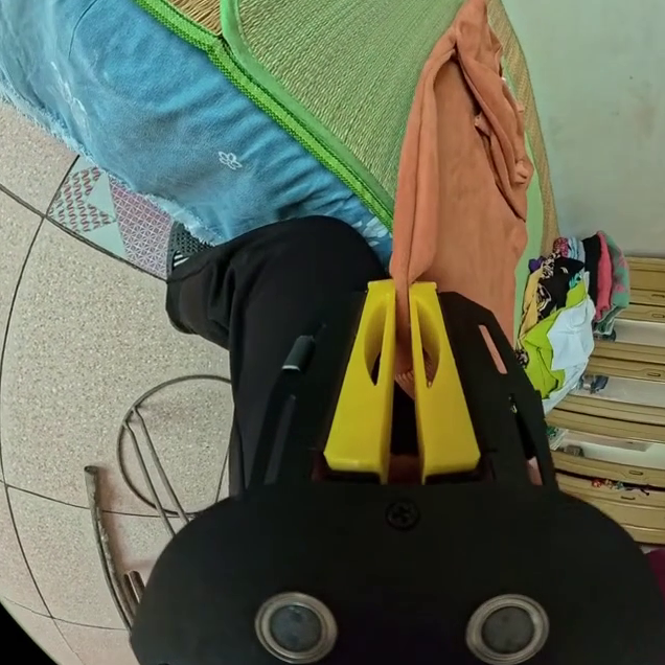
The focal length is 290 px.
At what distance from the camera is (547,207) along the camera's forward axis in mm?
995

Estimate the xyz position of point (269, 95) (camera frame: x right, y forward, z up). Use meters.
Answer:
(-0.061, 0.183, 0.180)

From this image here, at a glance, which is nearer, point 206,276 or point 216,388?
point 206,276

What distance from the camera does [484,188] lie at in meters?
0.439

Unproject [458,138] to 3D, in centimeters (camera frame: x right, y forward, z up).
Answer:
(18.6, 36.4, 30.4)

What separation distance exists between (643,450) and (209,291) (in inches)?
85.64

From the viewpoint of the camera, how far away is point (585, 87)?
534 mm

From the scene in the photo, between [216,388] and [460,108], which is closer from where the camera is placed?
[460,108]

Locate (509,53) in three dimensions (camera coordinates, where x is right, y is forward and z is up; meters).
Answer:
(0.475, 0.494, 0.822)

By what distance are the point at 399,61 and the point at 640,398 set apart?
2.082 m

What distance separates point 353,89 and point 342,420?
305mm

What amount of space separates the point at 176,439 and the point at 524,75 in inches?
63.36

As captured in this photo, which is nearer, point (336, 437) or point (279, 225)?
point (336, 437)

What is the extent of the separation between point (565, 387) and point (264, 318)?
999mm

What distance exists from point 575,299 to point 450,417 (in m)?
1.060

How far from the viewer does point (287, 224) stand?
266 mm

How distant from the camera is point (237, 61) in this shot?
15.7 cm

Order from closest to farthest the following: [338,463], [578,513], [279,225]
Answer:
[578,513] < [338,463] < [279,225]

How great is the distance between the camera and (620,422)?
3.791ft

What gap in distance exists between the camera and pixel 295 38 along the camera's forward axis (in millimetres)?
175

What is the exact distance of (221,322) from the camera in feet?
1.012

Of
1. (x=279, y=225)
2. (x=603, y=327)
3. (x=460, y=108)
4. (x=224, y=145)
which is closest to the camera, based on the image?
(x=224, y=145)

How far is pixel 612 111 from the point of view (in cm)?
54.5
